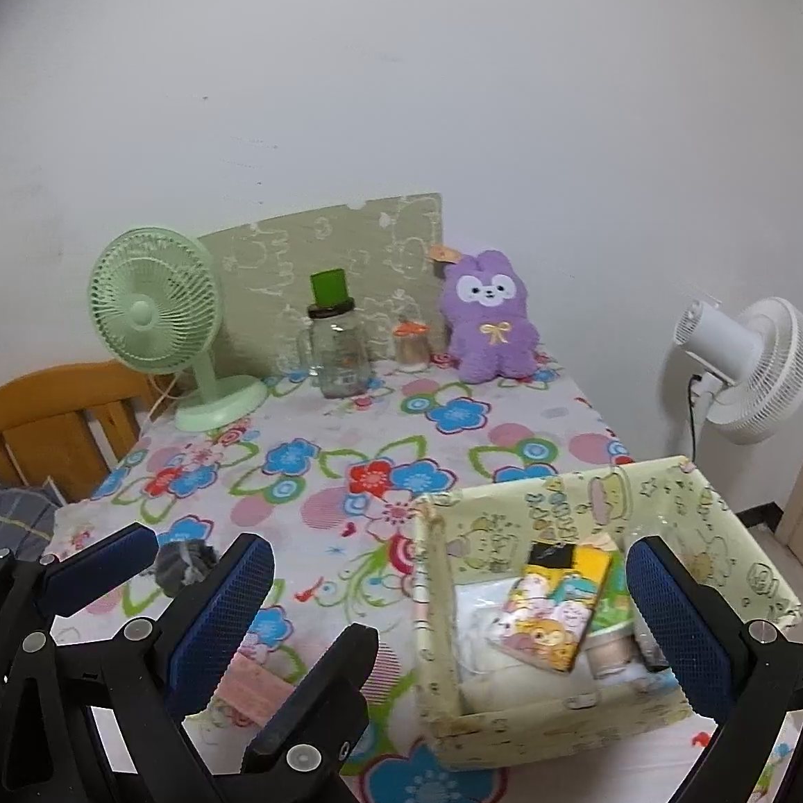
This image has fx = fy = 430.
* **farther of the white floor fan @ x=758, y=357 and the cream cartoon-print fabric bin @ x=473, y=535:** The white floor fan
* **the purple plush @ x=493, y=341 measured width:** 12.1 centimeters
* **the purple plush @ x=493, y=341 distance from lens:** 61.5 centimeters
